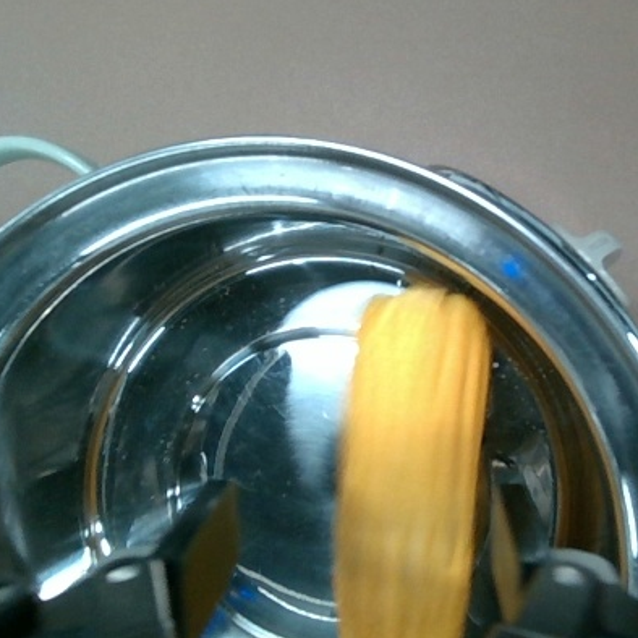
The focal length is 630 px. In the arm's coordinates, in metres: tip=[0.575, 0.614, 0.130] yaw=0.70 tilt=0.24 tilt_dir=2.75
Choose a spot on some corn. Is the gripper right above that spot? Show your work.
Corn: pixel (410, 460)
Spot straight below the gripper: (371, 509)
Offset right in the picture ≈ 0.011 m
Offset up in the picture ≈ 0.013 m
Picture right, in the arm's axes = (cos(yaw), sin(yaw)) = (cos(0.70), sin(0.70)) = (0.765, 0.644)
Picture up, in the arm's axes = (-sin(yaw), cos(yaw)) = (-0.644, 0.765)
Move = offset right × picture right + offset up × picture up = 0.011 × (0.765, 0.644) + 0.013 × (-0.644, 0.765) = (0.000, 0.017) m
Target = tip + move = (0.575, 0.614) + (0.000, 0.017) = (0.575, 0.631) m
Length of the move = √(0.000² + 0.017²) = 0.017 m
Lined up (within 0.02 m)? 0.017 < 0.02, so yes
